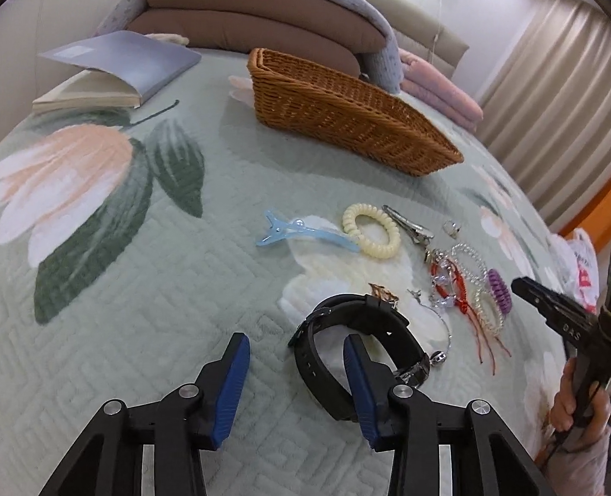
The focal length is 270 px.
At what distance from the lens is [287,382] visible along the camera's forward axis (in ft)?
0.384

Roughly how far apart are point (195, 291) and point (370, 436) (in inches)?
4.18

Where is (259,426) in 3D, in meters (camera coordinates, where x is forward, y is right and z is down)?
(0.099, -0.020, 0.080)

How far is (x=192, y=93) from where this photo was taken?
0.888 feet

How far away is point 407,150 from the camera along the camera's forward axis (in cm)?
28.6

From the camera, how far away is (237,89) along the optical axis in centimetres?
31.8

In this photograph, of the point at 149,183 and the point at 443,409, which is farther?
the point at 149,183

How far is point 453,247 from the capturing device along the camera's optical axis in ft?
0.847

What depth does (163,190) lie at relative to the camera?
16.1cm

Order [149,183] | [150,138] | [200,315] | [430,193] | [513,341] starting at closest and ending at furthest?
1. [200,315]
2. [149,183]
3. [150,138]
4. [513,341]
5. [430,193]

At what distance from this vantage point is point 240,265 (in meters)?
0.149

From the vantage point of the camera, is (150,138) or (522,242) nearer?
(150,138)

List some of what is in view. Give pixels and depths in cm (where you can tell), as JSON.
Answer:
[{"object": "cream coil band", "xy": [371, 230]}, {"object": "wicker basket", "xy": [348, 114], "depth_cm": 23.9}, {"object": "plastic bag", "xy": [577, 265]}, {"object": "blue hair clip", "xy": [300, 230], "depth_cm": 18.1}, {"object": "book", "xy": [119, 71]}, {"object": "black watch", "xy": [324, 375], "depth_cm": 10.4}]

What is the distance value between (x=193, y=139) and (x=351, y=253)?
0.165 m

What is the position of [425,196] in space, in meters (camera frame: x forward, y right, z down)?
(0.308, 0.150, -0.067)

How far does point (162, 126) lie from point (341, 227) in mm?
189

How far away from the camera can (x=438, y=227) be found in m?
0.273

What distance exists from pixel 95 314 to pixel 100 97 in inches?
10.09
